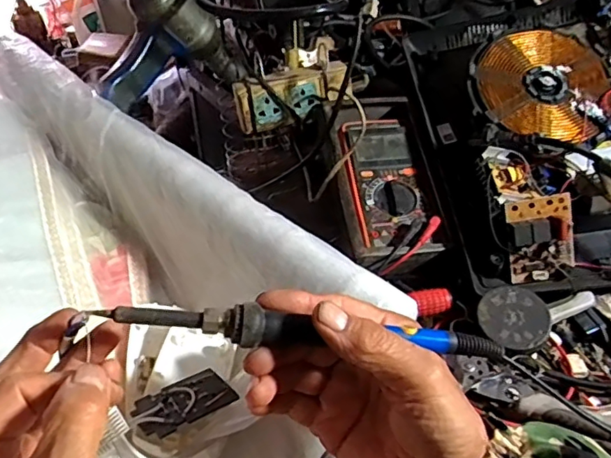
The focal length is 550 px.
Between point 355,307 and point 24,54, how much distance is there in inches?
20.14

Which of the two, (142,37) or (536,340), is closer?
(536,340)

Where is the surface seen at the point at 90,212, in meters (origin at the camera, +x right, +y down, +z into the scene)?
(-0.200, -0.015, 0.508)

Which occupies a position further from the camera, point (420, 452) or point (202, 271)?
point (202, 271)

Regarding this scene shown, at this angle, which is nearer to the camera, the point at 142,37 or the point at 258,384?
the point at 258,384

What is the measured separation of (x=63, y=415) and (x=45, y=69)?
17.66 inches

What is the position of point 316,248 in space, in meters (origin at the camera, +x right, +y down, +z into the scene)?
(0.008, 0.014, 0.395)

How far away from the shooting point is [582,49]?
2.026ft

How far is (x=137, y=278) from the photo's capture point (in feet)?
1.545

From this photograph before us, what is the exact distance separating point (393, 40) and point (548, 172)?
326 millimetres

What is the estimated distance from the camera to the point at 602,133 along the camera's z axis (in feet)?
1.849

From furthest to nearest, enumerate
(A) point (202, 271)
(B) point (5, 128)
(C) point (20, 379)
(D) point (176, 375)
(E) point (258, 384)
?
(B) point (5, 128) > (A) point (202, 271) > (D) point (176, 375) > (E) point (258, 384) > (C) point (20, 379)

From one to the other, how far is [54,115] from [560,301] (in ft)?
1.640

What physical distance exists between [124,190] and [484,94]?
379mm

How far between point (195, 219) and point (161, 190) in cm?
4.7

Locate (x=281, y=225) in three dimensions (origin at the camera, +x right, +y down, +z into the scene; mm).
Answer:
(-18, -3, 414)

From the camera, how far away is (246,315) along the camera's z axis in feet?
0.892

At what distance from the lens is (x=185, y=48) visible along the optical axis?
1.869ft

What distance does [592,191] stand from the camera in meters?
0.495

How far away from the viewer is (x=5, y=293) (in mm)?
393

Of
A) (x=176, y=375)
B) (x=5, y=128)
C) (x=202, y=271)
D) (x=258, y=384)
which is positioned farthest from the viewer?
(x=5, y=128)

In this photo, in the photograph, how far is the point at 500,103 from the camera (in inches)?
22.71

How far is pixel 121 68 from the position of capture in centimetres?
54.1
